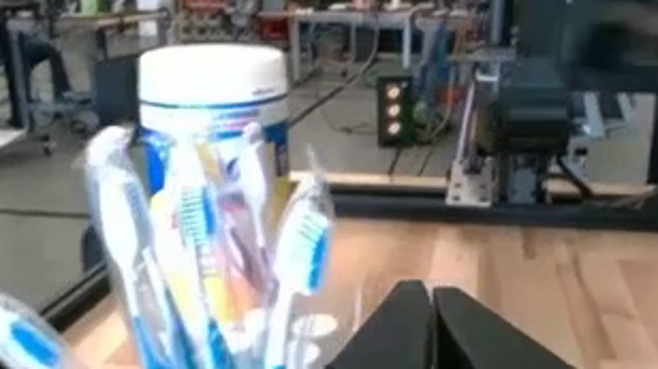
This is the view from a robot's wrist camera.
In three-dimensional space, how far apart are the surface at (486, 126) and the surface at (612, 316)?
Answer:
279 millimetres
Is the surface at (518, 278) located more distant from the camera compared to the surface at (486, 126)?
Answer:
no
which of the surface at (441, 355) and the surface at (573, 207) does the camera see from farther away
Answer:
the surface at (573, 207)
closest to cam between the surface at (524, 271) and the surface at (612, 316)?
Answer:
the surface at (612, 316)
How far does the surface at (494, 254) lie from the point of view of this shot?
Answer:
658 millimetres
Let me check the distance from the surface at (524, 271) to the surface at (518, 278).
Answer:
13 millimetres
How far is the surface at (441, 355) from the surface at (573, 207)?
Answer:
680 millimetres
